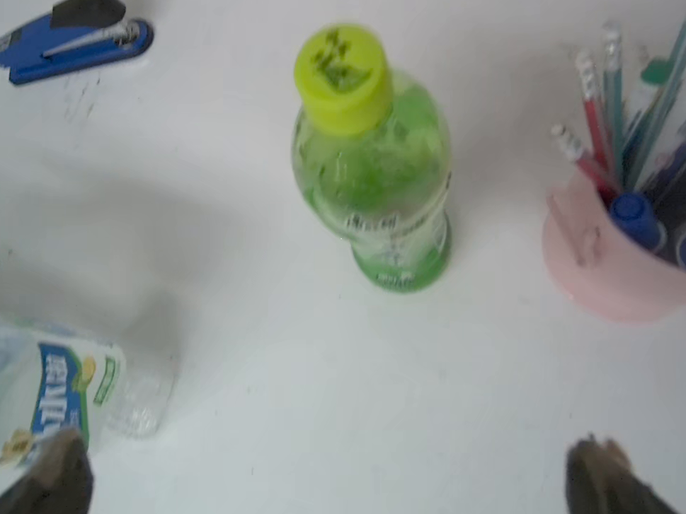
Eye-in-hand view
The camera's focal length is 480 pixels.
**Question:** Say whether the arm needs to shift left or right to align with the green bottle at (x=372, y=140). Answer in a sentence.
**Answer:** Compared with the jaws, the green bottle at (x=372, y=140) is off to the right.

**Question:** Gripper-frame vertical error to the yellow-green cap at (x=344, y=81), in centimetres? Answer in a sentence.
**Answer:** In the gripper's frame, the vertical correction needed to align with the yellow-green cap at (x=344, y=81) is 4.4 centimetres up.

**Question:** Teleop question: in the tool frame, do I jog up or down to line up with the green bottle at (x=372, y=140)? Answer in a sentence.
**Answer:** In the gripper frame, the vertical direction toward the green bottle at (x=372, y=140) is up.

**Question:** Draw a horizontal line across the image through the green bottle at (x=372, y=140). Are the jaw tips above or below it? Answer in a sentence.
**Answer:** In the image, the jaw tips are below the green bottle at (x=372, y=140).

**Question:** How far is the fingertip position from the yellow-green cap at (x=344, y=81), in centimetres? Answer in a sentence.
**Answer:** The yellow-green cap at (x=344, y=81) is located 12.3 centimetres from the end effector's fingertips.

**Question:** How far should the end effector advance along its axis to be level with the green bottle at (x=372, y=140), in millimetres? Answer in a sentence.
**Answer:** Projected onto the approach axis, the distance from the fingertips to the green bottle at (x=372, y=140) comes to 120 millimetres.

